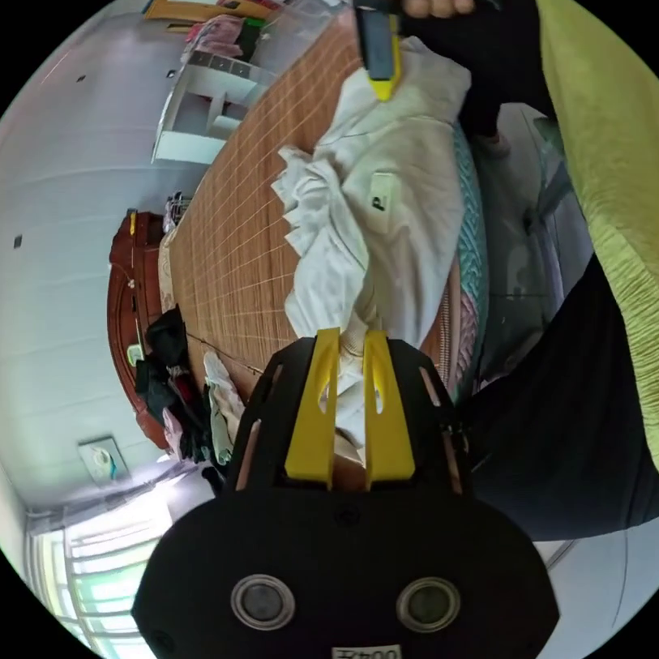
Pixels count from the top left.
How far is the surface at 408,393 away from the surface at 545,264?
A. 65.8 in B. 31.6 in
B. 31.6 in
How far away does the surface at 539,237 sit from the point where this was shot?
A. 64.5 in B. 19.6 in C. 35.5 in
B. 19.6 in
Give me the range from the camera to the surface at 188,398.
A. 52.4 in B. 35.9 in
A. 52.4 in
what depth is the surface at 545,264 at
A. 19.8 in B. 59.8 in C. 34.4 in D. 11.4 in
A. 19.8 in
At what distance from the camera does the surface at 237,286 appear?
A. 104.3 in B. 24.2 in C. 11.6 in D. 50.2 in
B. 24.2 in
